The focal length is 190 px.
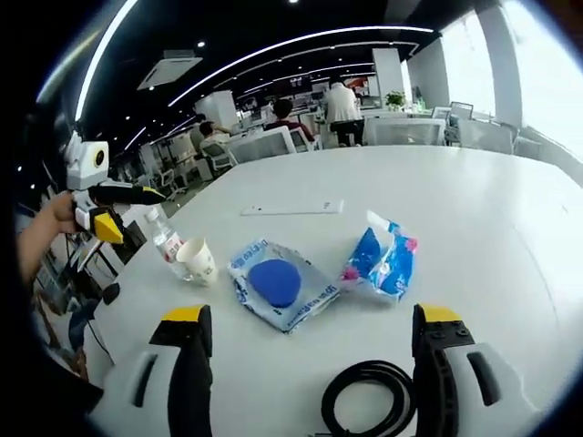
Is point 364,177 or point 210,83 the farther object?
point 210,83

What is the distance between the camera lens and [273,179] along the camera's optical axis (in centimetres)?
75.7

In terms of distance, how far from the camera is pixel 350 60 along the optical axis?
3.729 m

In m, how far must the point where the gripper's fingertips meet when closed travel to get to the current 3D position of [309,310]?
0.138

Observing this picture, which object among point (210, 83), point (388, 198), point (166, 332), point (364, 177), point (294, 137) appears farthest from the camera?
point (210, 83)

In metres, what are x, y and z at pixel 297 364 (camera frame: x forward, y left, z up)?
(0.202, 0.013, -0.188)

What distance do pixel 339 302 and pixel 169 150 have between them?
5.677 m

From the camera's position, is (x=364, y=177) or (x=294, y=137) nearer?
(x=364, y=177)

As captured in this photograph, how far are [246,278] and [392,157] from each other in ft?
2.297

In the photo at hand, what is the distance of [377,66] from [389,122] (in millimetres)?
4210

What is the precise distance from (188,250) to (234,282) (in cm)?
12.2

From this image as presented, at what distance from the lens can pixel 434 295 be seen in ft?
0.759

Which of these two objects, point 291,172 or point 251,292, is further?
point 291,172

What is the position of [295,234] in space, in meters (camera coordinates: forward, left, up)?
(0.434, 0.026, -0.029)

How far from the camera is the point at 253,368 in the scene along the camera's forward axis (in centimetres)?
20.3

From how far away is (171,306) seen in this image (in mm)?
314

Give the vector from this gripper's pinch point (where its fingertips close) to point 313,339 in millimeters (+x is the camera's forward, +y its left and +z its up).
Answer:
(103, 2, -107)

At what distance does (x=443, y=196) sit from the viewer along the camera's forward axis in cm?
42.4

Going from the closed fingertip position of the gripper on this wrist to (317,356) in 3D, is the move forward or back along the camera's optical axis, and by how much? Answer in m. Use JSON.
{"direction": "forward", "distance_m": 0.080}

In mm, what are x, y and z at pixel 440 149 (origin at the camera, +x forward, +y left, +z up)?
(717, -639, 346)

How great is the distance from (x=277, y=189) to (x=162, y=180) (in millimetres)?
4622

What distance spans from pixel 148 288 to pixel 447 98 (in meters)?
4.367

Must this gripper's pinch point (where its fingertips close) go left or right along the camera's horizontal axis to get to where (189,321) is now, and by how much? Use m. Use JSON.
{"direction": "left", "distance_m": 0.070}

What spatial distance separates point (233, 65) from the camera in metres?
3.476

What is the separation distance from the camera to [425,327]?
7.2 cm

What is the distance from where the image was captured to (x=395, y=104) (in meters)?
2.547

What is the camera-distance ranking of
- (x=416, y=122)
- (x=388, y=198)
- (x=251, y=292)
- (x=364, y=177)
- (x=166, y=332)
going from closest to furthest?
(x=166, y=332) → (x=251, y=292) → (x=388, y=198) → (x=364, y=177) → (x=416, y=122)
